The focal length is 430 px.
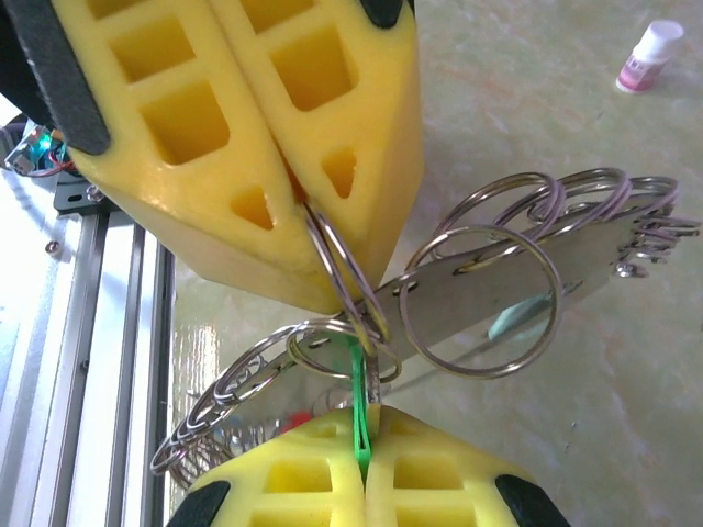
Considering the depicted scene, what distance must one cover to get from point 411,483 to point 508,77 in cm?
40.3

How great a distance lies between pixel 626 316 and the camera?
27.1cm

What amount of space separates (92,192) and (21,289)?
3.30 inches

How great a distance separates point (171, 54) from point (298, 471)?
0.069 m

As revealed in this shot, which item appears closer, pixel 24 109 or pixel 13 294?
pixel 24 109

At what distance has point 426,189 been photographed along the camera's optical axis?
1.077 ft

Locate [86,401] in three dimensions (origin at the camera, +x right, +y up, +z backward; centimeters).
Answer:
(-16.4, -8.4, -25.8)

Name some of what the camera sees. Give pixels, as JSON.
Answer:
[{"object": "green key tag", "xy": [355, 378]}, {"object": "keyring", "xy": [452, 302]}]

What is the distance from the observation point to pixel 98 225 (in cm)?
32.3

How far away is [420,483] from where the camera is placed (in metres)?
0.073

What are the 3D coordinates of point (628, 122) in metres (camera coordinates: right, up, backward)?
(0.231, 0.120, -0.357)

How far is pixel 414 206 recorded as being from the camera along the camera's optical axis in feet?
1.051

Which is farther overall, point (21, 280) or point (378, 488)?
point (21, 280)

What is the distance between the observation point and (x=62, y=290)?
0.966ft

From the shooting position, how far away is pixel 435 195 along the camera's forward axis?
325mm

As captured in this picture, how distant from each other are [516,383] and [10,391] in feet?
1.014

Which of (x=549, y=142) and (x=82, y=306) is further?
(x=549, y=142)

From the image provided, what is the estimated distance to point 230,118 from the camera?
0.186ft
